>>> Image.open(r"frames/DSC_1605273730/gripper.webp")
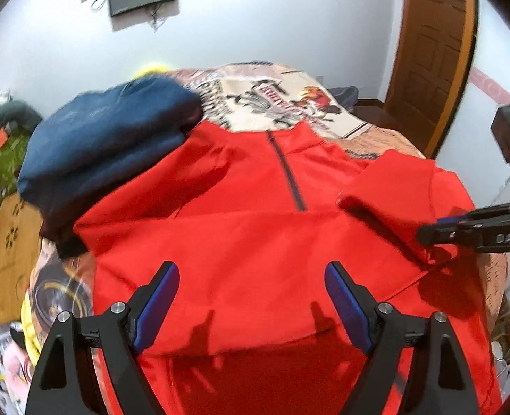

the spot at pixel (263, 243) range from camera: 224mm
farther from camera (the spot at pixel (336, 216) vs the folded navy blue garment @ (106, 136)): The spot at pixel (336, 216)
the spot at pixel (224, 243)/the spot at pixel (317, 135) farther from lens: The spot at pixel (317, 135)
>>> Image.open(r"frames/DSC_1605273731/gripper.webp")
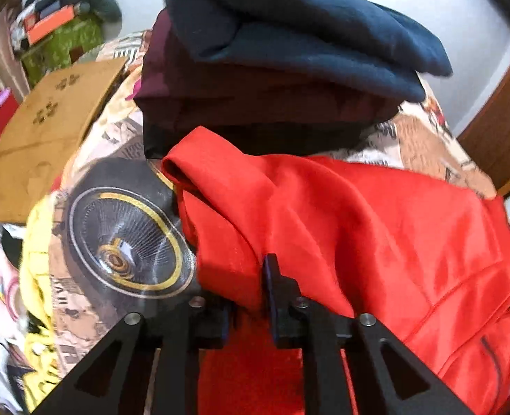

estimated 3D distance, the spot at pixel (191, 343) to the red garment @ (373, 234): 109mm
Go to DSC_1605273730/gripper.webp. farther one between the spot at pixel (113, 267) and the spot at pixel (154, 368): The spot at pixel (113, 267)
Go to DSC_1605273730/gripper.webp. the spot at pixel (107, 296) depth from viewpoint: 188mm
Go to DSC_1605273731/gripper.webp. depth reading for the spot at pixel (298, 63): 104mm
